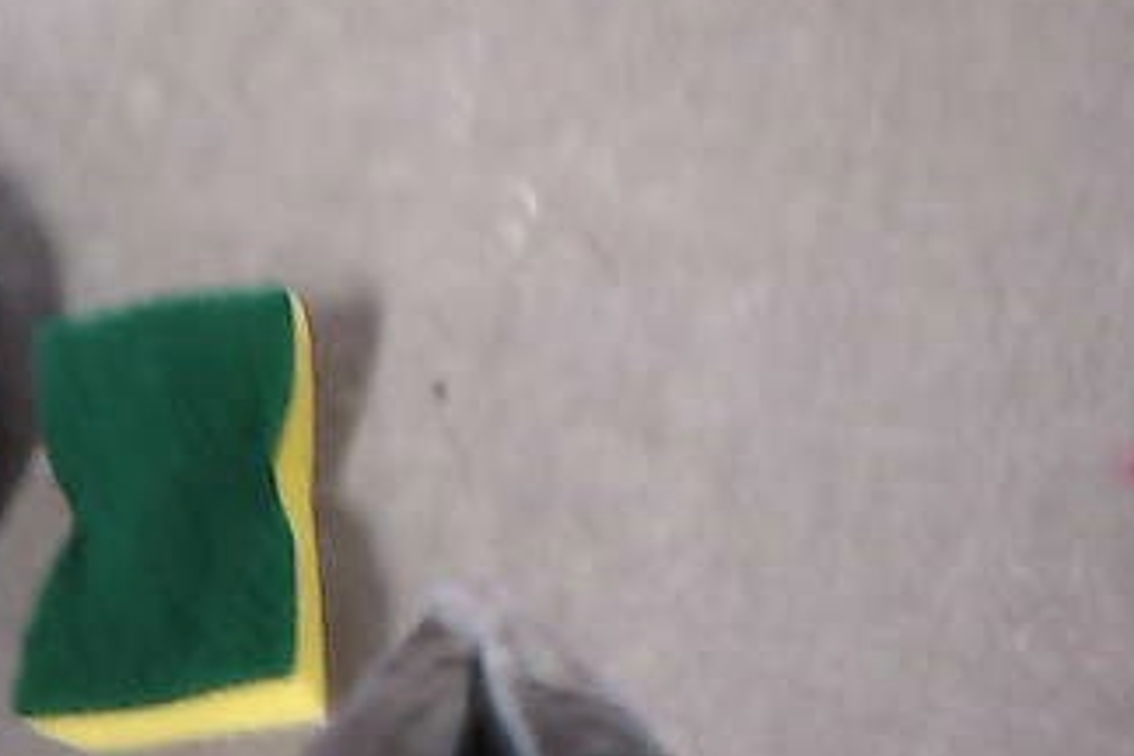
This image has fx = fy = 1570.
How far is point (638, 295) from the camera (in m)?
0.386
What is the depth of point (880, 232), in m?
0.375
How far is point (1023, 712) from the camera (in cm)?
31.7
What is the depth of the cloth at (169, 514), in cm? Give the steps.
True size ≈ 10.3 cm
Edge pixels: (169, 299), (169, 743)
Size in the image = 743 − 299 = 444 px
Depth = focal length × true size ÷ size in the image = 1570 × 10.3 ÷ 444 = 36.4 cm
